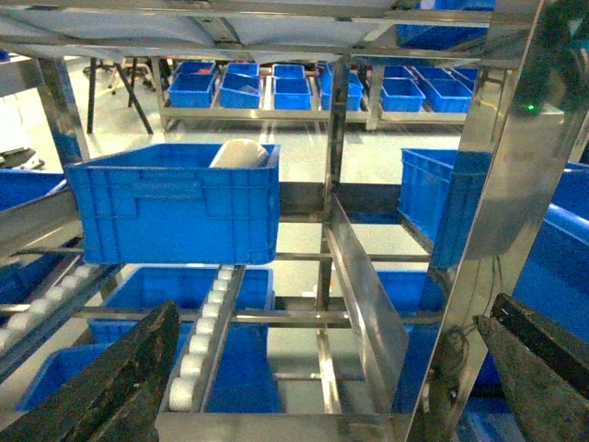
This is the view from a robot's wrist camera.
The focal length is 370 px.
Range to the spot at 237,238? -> Around 59.4 centimeters.
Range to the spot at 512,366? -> Around 9.3 centimeters.
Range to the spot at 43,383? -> Around 69.2 centimeters.
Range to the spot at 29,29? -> Around 52.0 centimeters.
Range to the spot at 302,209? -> Around 102.6 centimeters.
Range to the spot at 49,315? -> Around 49.4 centimeters.
